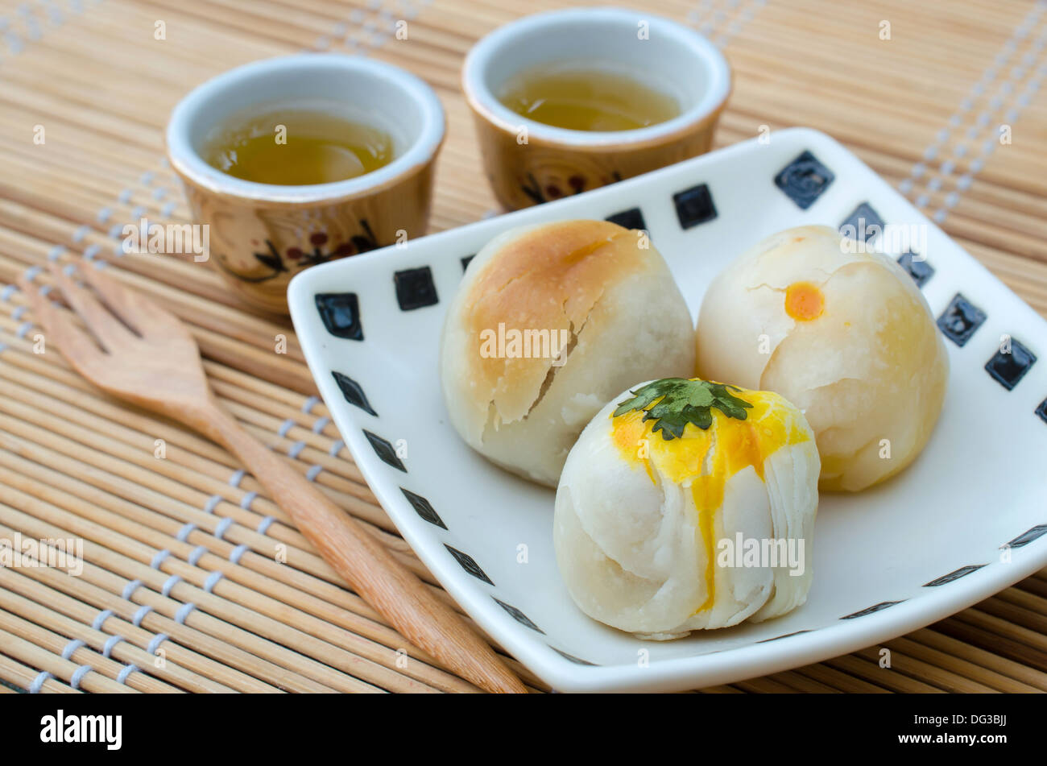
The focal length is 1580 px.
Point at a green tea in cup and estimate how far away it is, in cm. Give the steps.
Position in the image: (296, 146)
Edges: (204, 149), (391, 146)
Size in the image = √((391 − 204)² + (149 − 146)²) = 187 px
Actual size ≈ 3.8 cm
Distance = focal length × actual size ÷ size in the image = 1580 × 3.8 ÷ 187 = 32.1 cm
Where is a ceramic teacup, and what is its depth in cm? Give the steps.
Position in the image: (313, 210)
Edges: (196, 221), (440, 108)
Size in the image = √((440 − 196)² + (221 − 108)²) = 269 px
Actual size ≈ 5.2 cm
Distance = focal length × actual size ÷ size in the image = 1580 × 5.2 ÷ 269 = 30.5 cm
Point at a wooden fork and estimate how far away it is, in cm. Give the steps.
Position in the image: (187, 398)
Edges: (23, 280), (526, 691)
Size in the image = √((526 − 23)² + (691 − 280)²) = 650 px
Actual size ≈ 11.9 cm
Distance = focal length × actual size ÷ size in the image = 1580 × 11.9 ÷ 650 = 28.9 cm
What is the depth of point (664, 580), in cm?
23.5
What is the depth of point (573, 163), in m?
0.314
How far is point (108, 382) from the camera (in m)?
0.296
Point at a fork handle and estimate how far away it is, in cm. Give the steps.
Position in the image: (365, 562)
Edges: (201, 411), (524, 691)
Size in the image = √((524 − 201)² + (691 − 411)²) = 427 px
Actual size ≈ 7.1 cm
Distance = focal length × actual size ÷ size in the image = 1580 × 7.1 ÷ 427 = 26.3 cm
